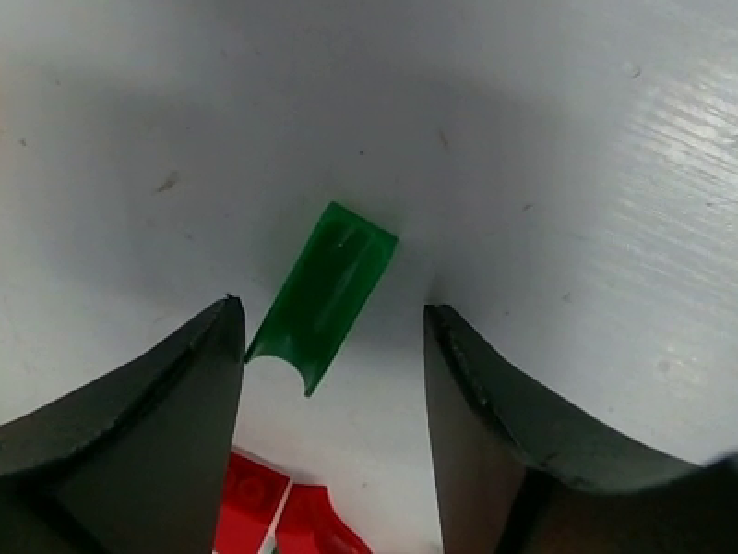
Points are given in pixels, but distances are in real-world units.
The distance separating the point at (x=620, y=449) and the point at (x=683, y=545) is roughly 3.9 centimeters.
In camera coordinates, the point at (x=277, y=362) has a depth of 16.8 centimeters.
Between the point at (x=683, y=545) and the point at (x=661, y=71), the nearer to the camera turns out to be the point at (x=683, y=545).
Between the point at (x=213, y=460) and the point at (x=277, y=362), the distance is 4.5 centimeters.
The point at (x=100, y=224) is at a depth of 15.9 centimeters.
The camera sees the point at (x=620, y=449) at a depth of 7.9 centimeters.
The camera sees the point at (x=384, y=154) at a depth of 13.6 centimeters.
